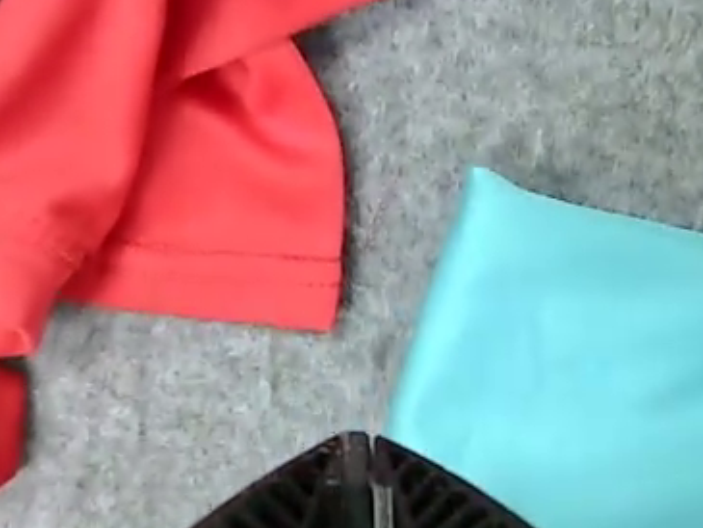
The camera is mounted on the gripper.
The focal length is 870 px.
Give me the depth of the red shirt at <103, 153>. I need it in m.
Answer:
That's 0.188 m.
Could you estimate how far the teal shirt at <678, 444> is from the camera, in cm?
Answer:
Close to 20.3 cm.
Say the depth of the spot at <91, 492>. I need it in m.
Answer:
0.233 m from the camera.
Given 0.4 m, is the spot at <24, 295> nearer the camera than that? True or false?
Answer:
true
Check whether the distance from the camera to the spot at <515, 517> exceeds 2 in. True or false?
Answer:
true
